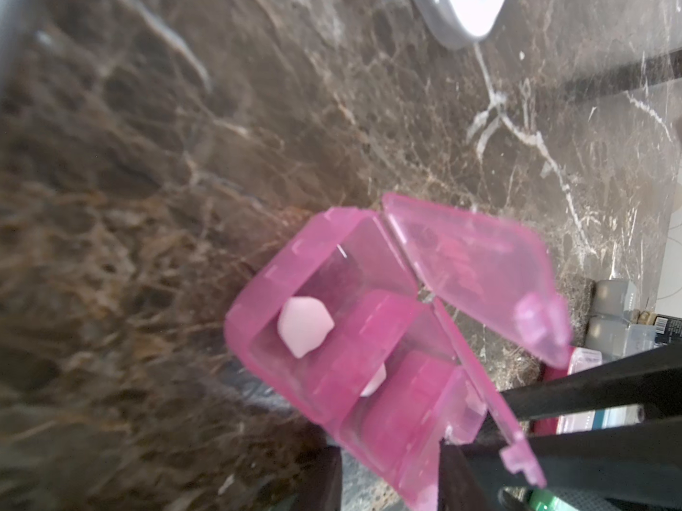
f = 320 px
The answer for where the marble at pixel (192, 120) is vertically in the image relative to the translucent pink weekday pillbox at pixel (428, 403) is up.
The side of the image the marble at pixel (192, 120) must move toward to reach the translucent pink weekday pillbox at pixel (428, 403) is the right.
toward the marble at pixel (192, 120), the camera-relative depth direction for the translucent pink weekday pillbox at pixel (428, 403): closer
